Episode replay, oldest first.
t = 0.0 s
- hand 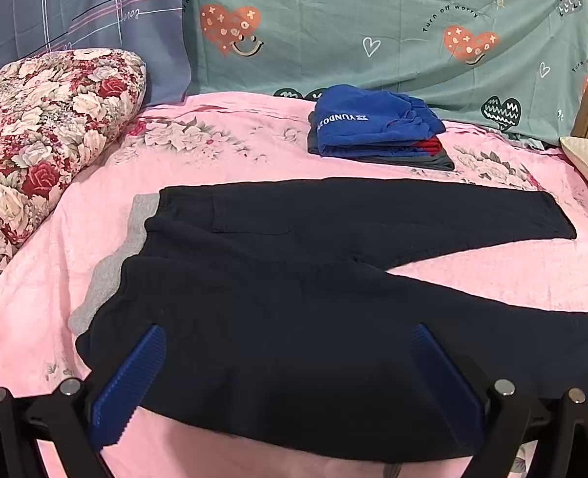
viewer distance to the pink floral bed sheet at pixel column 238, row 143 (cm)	51
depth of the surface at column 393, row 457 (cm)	14
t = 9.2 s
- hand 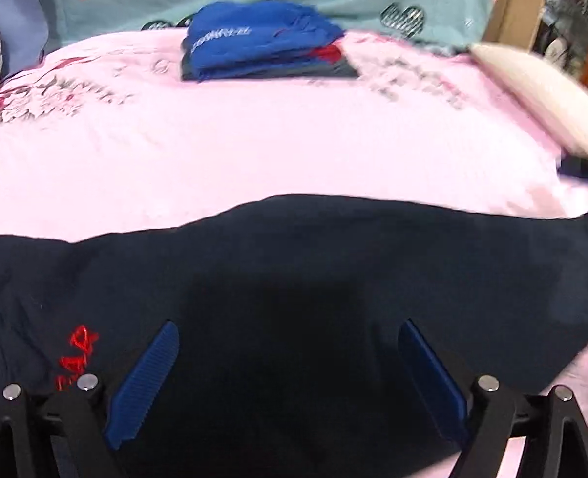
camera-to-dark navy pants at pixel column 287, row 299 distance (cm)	15
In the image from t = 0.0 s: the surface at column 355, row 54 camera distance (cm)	60
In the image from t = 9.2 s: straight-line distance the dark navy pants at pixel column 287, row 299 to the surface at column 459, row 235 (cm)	12
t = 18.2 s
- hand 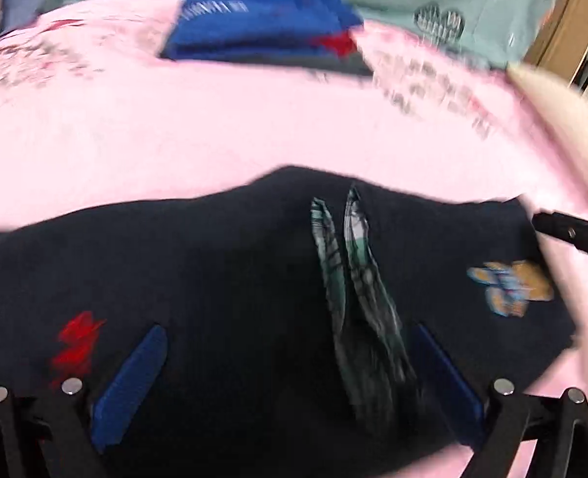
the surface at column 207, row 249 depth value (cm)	14
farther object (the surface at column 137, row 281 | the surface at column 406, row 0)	surface at column 406, row 0
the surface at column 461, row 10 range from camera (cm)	48
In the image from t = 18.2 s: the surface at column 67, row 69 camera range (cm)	25
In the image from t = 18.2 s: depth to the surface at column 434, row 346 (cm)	9
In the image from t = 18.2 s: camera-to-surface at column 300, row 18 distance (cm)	28
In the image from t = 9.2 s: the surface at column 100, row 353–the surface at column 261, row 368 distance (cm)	8
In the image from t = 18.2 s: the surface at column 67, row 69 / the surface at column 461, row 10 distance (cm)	81
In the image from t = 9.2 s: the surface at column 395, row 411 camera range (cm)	12
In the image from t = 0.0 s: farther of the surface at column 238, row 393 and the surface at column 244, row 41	surface at column 244, row 41
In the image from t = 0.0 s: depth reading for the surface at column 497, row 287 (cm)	28
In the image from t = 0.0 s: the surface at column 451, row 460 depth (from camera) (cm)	14
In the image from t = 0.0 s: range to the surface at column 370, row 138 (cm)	45
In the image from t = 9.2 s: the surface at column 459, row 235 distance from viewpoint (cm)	18
